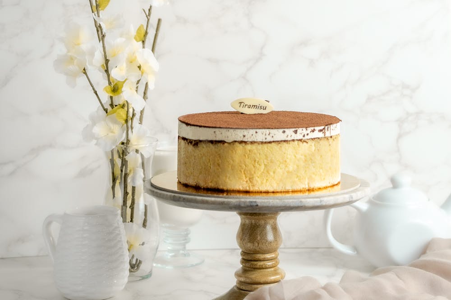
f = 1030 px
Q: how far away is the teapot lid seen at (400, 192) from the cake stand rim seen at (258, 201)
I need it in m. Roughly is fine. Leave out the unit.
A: 0.4
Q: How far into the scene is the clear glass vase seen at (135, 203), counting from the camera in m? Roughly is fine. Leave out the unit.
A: 1.6
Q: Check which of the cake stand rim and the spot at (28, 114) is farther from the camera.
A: spot at (28, 114)
